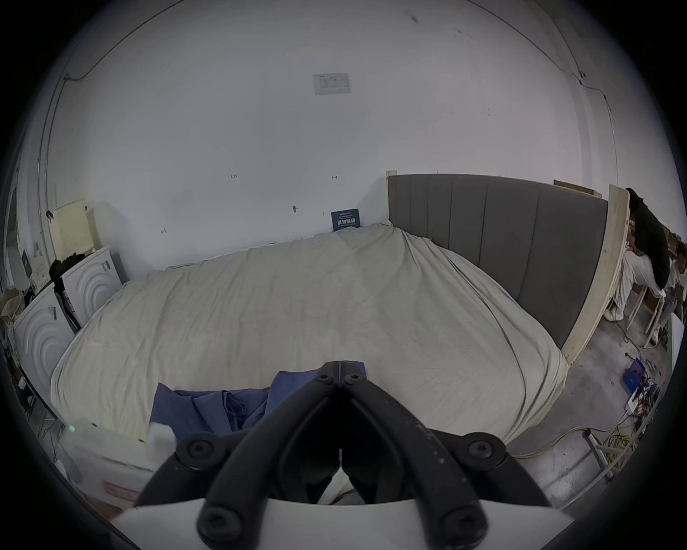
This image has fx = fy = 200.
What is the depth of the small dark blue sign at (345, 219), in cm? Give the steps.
True span ≈ 17.6 cm
Endpoints: (332, 221), (359, 218)
Span in the image = √((359 - 332)² + (221 - 218)²) = 27 px
Distance from the camera = focal length × true span / span in the image = 200 × 17.6 / 27 = 130.4 cm
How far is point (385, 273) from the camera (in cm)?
61.2
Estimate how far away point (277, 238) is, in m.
1.22
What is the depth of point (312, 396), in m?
0.07
